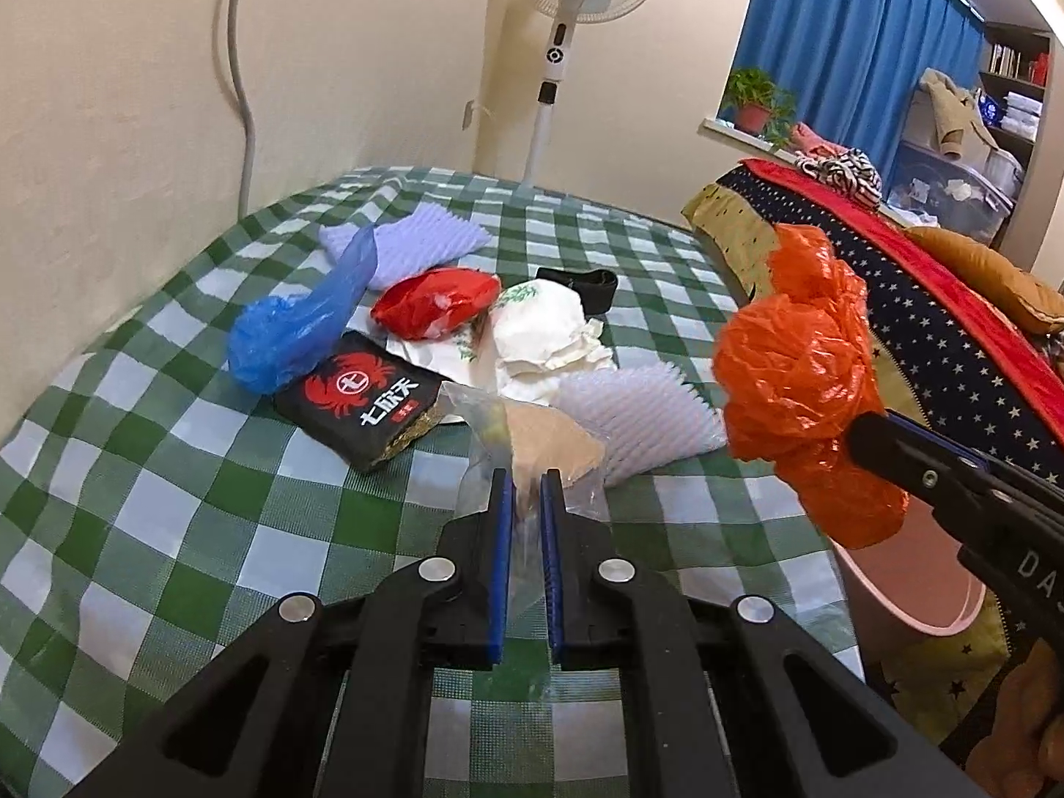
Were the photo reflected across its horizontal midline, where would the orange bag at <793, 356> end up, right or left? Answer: right
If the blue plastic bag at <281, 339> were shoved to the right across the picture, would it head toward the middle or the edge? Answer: the middle
